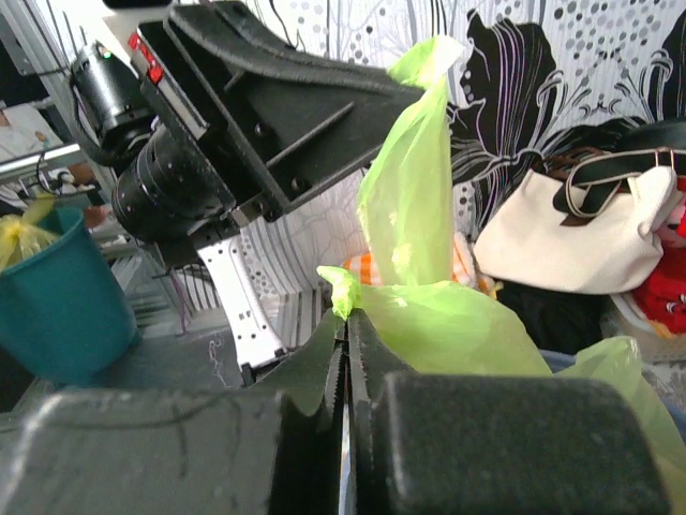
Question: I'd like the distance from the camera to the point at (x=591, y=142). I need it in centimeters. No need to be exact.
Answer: Approx. 76 centimeters.

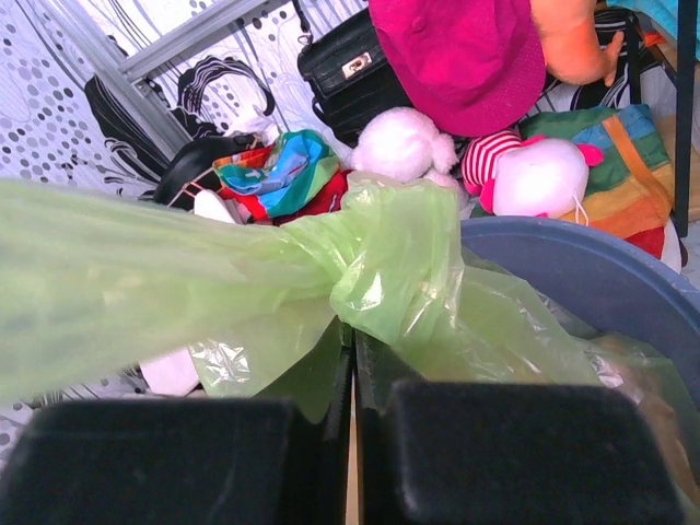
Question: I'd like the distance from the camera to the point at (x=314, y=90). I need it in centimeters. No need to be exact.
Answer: Approx. 61 centimeters.

